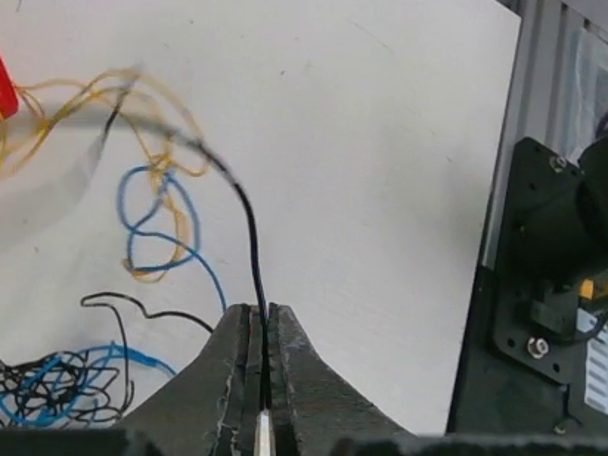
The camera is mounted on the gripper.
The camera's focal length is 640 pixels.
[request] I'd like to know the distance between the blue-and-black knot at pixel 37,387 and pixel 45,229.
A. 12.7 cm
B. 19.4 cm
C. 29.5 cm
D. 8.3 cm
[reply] D
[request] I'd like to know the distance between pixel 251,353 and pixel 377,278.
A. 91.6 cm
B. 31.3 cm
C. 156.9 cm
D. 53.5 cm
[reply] B
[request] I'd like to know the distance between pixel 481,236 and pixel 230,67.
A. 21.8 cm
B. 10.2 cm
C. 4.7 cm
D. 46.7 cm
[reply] A
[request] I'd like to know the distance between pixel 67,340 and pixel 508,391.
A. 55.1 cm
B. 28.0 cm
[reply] B
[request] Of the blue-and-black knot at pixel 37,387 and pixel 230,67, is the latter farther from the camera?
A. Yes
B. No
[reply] A
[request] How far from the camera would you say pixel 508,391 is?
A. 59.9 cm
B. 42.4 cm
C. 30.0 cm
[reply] B
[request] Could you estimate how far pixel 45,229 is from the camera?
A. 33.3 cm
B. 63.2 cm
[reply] A
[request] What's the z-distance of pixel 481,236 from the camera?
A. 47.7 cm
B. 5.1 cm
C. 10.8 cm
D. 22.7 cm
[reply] A
